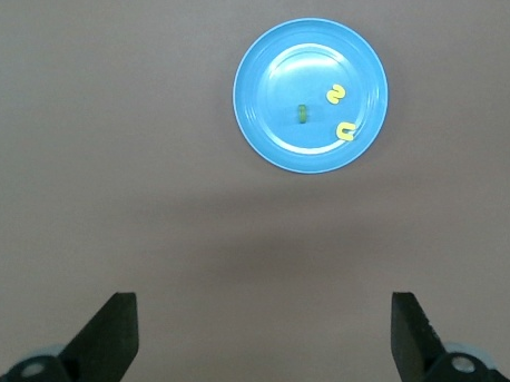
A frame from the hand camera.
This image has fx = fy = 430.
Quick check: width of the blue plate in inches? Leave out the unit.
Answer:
7.8
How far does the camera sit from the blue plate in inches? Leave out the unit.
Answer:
22.5
